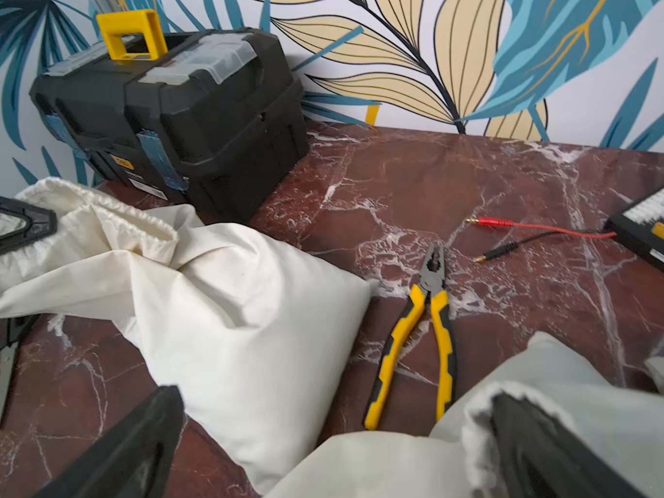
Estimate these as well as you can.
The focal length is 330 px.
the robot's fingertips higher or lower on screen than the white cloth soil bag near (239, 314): Lower.
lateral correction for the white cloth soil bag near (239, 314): Left.
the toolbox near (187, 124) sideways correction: Left 6.3 inches.
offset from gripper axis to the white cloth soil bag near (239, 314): Left 2.9 inches and down 3.4 inches.
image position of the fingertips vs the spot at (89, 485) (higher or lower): Higher.
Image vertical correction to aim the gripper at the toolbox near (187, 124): Up.
